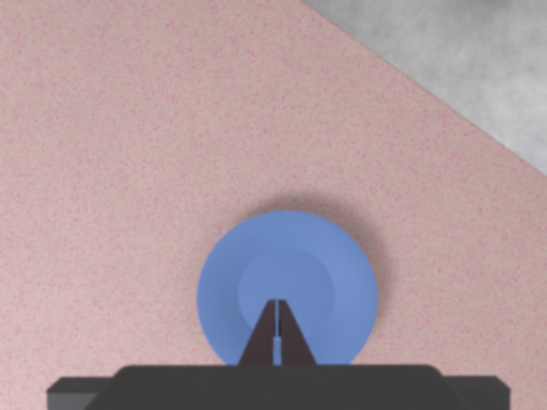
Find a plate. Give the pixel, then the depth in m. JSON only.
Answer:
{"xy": [295, 274], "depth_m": 0.317}

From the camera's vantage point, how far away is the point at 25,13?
31.0 cm

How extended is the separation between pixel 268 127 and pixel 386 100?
105mm

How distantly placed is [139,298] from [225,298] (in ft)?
0.268

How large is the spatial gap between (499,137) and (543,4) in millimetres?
408

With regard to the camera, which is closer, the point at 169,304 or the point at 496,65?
the point at 169,304

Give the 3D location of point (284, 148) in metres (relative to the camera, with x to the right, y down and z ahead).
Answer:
(0.010, -0.050, 0.314)

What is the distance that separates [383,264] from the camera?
319mm

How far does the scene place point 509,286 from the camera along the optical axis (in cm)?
31.8

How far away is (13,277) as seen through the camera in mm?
326

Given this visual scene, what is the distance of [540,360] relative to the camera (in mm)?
322

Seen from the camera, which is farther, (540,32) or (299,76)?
(540,32)

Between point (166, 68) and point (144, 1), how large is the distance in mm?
60

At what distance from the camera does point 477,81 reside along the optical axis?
107.5cm

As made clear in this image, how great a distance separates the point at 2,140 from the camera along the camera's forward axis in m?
0.318

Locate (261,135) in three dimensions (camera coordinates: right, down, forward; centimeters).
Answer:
(-1.1, -6.2, 31.3)

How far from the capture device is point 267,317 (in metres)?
0.128
